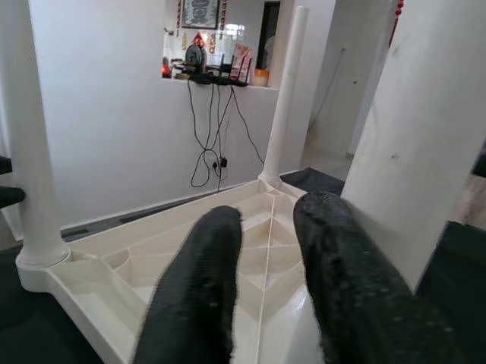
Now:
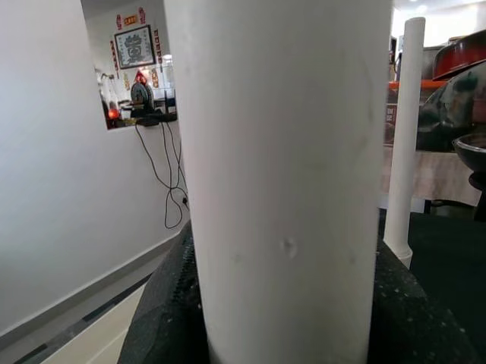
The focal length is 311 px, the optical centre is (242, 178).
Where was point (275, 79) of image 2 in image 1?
out of view
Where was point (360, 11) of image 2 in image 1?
out of view
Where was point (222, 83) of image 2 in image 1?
out of view
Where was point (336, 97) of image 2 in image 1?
out of view
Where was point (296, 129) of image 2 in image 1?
out of view
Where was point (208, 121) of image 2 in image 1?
out of view
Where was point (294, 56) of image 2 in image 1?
out of view
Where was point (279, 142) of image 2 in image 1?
out of view
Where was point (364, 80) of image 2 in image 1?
out of view
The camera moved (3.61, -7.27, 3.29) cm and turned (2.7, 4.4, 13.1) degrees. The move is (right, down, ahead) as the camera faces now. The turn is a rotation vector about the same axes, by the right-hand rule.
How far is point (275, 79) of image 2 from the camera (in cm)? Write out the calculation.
Same point in image 1: out of view, so can't triangulate
Depth ≈ 5.2 cm
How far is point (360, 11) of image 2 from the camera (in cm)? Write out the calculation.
Same point in image 1: out of view, so can't triangulate
Depth ≈ 5.1 cm
